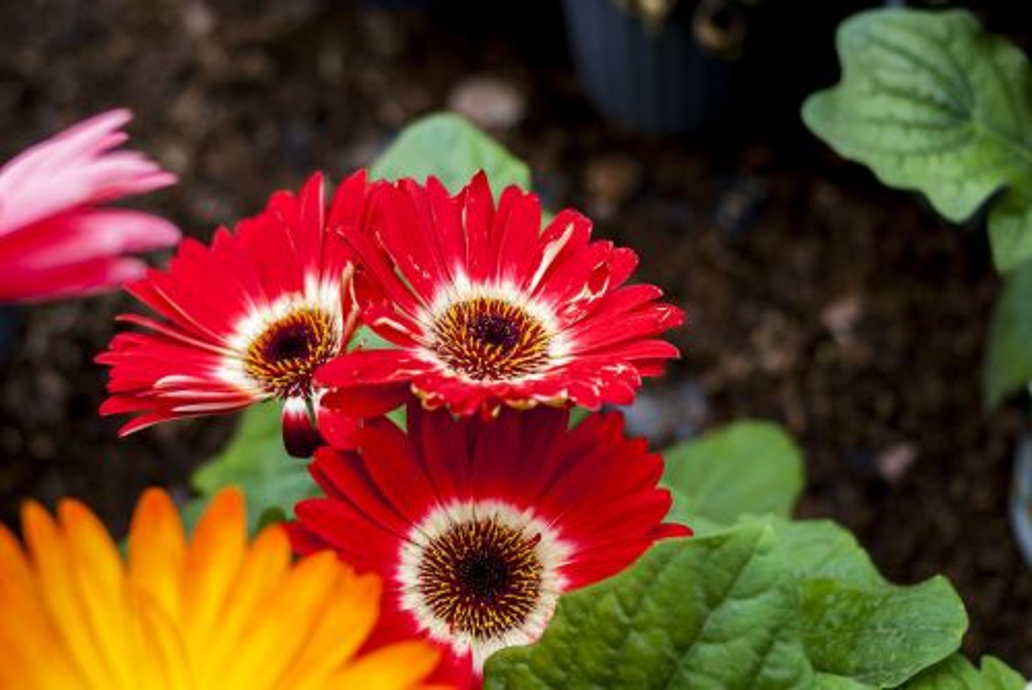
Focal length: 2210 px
How wide is the dark brown flower center located at column 481, row 577, so I know how far to open the claw?
(A) 0.01 m
(B) 0.03 m
B

How long is the yellow pollen ring located at column 490, row 339 physically?
(A) 0.01 m
(B) 0.03 m
B

Tell me: the green leaf located at column 448, row 155 or the yellow pollen ring located at column 490, row 339, which is nearer the camera?
(A) the yellow pollen ring
(B) the green leaf
A

Longest visible extent of the red gerbera flower located at column 498, row 302?
(A) 0.05 m
(B) 0.08 m
B

What is the distance between the dark brown flower center located at column 481, row 577 and the yellow pollen ring located at column 490, row 339, measured point to point?
(A) 0.18 m
(B) 0.10 m
(C) 0.06 m
C

